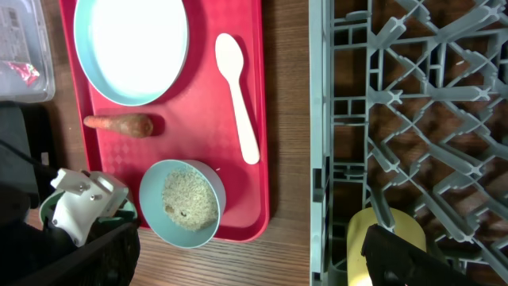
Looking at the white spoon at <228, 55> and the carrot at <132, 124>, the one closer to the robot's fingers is the white spoon.
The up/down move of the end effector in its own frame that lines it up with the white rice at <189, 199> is 5.8 in down.
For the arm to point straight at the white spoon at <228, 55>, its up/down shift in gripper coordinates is 1.5 in up.
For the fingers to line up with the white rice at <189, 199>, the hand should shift 3.4 in left.
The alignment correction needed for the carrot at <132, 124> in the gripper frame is 6.3 in left and 2.0 in down.
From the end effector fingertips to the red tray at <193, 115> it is 10.8 in.
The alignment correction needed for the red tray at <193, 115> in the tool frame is 3.2 in left and 1.6 in down.
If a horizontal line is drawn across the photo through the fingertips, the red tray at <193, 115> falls above it.
